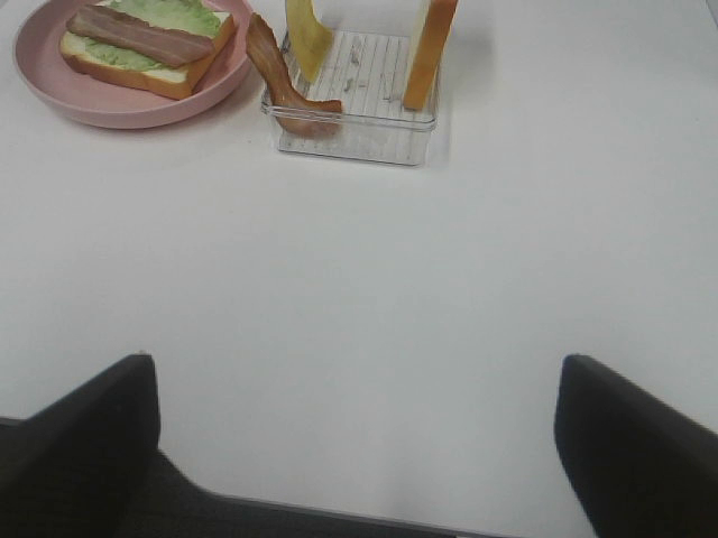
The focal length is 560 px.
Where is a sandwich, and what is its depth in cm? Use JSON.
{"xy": [153, 45], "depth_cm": 47.0}
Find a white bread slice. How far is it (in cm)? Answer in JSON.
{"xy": [432, 28], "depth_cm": 41.7}
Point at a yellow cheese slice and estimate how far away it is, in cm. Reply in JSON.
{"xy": [310, 38], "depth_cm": 49.6}
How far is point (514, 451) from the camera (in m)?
0.32
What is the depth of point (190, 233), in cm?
39.8
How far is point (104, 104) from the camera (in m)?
0.47
